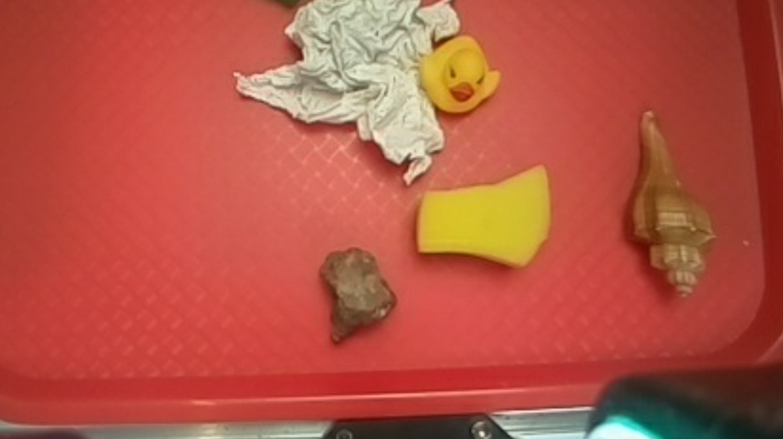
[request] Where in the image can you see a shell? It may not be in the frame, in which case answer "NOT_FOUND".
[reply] (x=669, y=211)
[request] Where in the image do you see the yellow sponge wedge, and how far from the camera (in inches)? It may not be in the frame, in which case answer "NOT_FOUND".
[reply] (x=485, y=219), 12 inches
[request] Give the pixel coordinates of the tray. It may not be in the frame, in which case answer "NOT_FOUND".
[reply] (x=128, y=259)
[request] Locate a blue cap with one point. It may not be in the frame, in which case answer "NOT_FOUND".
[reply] NOT_FOUND
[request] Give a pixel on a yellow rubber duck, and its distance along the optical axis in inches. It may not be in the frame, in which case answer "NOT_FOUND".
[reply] (x=460, y=76), 12 inches
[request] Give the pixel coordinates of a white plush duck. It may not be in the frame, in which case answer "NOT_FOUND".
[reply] NOT_FOUND
